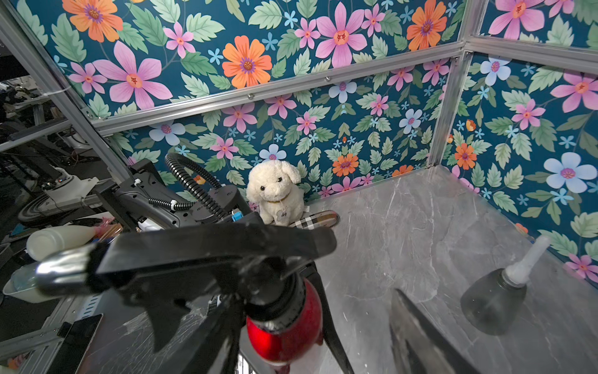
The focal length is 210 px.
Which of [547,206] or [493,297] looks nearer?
[493,297]

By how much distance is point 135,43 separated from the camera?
44.3cm

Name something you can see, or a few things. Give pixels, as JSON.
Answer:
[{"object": "black nozzle", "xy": [207, 259]}]

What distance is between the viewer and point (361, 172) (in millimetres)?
811

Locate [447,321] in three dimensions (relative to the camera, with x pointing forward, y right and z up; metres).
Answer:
(0.455, 0.300, -0.283)

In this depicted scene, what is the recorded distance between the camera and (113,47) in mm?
438

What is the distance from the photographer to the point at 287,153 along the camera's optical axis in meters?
0.685

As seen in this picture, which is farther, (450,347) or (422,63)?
(422,63)

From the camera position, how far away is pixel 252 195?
1.959 feet

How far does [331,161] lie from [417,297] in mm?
445

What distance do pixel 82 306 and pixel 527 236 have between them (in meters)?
1.248

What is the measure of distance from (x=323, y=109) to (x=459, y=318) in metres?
0.589

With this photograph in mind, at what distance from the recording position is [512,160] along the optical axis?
0.581 meters

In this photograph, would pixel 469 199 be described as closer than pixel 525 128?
No

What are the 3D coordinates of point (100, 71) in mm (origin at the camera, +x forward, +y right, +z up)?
(453, -452, 224)

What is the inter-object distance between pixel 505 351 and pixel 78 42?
3.352 ft

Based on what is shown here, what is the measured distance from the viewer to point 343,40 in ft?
1.773

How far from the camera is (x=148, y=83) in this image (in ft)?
1.595
